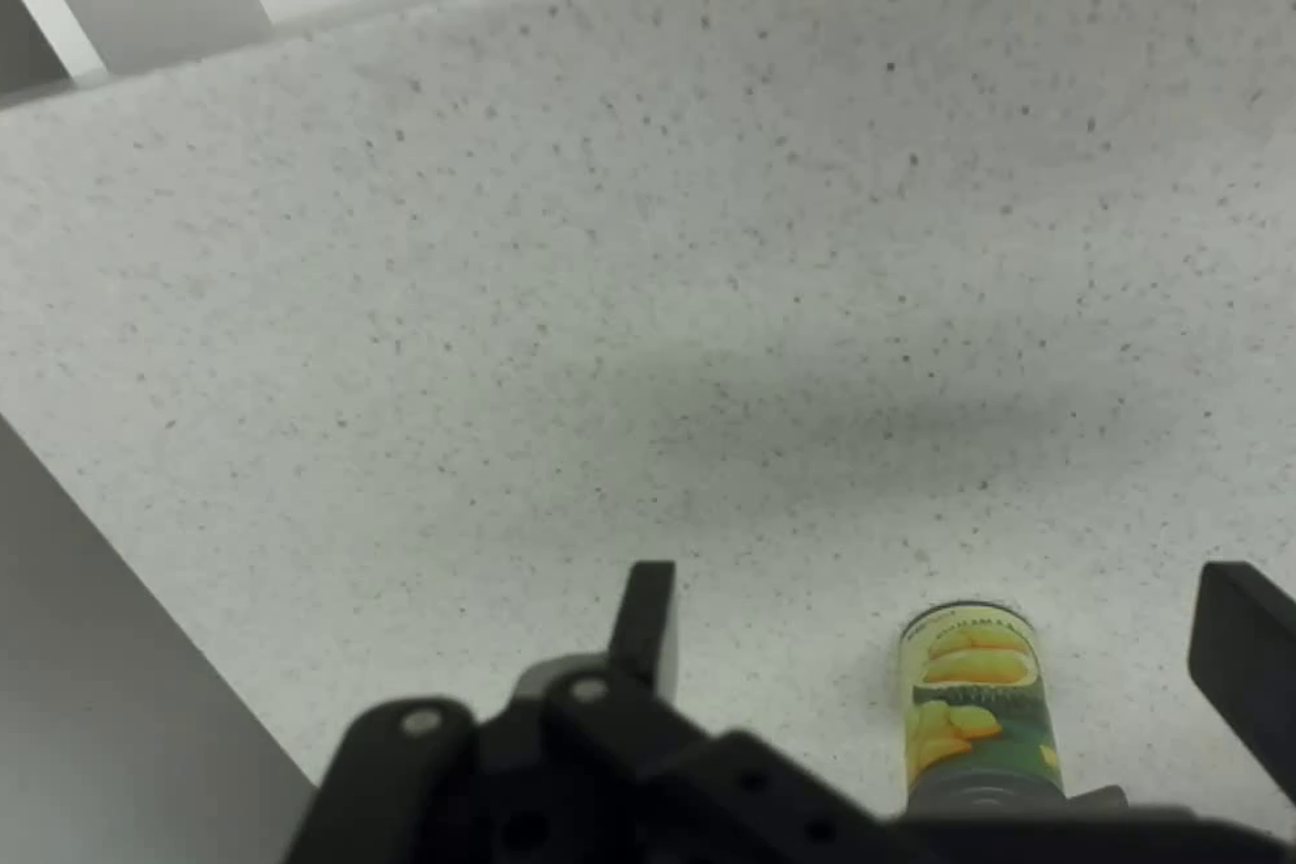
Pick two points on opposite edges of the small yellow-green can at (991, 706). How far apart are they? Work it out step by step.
Real size ≈ 4.0 cm
Endpoints: (905, 712), (1046, 703)
Apparent size = √((1046 - 905)² + (712 - 703)²) = 141 px
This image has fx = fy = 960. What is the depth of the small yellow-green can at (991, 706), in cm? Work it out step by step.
Distance = focal length × real size / apparent size = 960 × 4.0 / 141 = 27.2 cm
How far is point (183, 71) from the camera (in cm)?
21.9
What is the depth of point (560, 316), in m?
0.248
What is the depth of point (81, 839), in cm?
38.7
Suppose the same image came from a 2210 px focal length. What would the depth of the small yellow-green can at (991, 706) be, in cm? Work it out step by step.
Distance = focal length × real size / apparent size = 2210 × 4.0 / 141 = 62.7 cm
